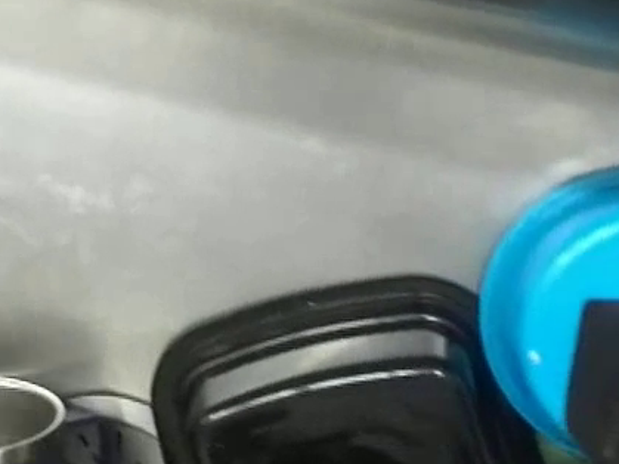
Operator: How far away does the spot at pixel (268, 172) sit from the point where this was shot? Give it in centimeters.
Robot: 43.6
Operator: How far away does the spot at pixel (485, 265) sit from the point where this was shot? Give it in centimeters.
Robot: 44.4
Operator: How far away does the spot at pixel (343, 148) sit from the point where this was shot? Give it in centimeters.
Robot: 43.4
